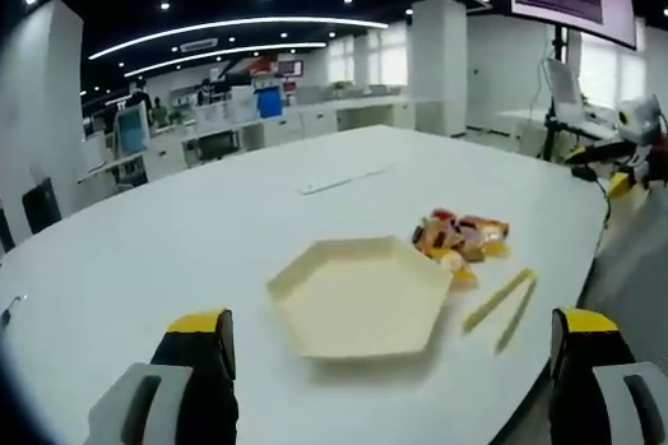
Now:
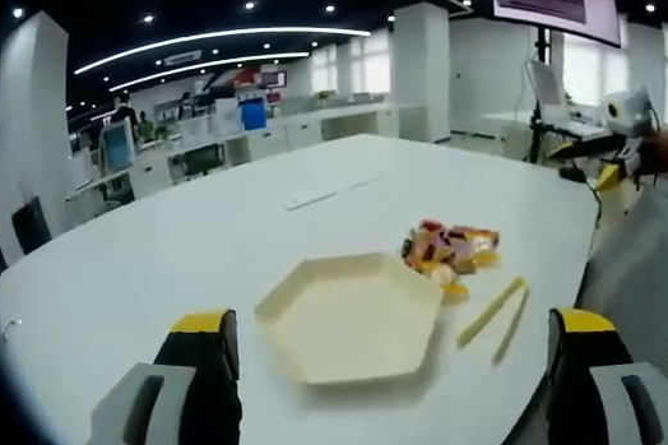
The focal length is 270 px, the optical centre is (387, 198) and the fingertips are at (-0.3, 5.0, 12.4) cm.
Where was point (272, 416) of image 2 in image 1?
[276, 389]
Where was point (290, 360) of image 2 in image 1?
[298, 335]
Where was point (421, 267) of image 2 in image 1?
[431, 252]
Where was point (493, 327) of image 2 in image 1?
[498, 314]
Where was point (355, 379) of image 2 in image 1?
[361, 354]
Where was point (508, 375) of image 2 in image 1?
[510, 362]
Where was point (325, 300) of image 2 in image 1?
[337, 279]
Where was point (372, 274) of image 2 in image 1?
[383, 257]
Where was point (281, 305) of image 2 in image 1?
[293, 282]
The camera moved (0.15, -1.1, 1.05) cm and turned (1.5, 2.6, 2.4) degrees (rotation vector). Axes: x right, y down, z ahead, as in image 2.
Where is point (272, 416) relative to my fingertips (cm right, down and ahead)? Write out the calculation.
Match in image 1: (276, 389)
Lens distortion: too large to triangulate
Estimated depth: about 17.2 cm
Right of the camera: about -10.8 cm
Down from the camera: about 20.4 cm
Offset = (right, down, depth) - fingertips = (-10.8, 20.4, 17.2) - (-0.3, 5.0, 12.4) = (-10.5, 15.4, 4.8) cm
Between the fingers? no
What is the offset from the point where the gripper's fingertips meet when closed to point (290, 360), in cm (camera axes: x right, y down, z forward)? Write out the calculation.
Match in image 1: (298, 335)
Lens distortion: too large to triangulate
Estimated depth: about 22.2 cm
Right of the camera: about -9.7 cm
Down from the camera: about 16.2 cm
Offset = (right, down, depth) - fingertips = (-9.7, 16.2, 22.2) - (-0.3, 5.0, 12.4) = (-9.4, 11.2, 9.8) cm
Between the fingers? no
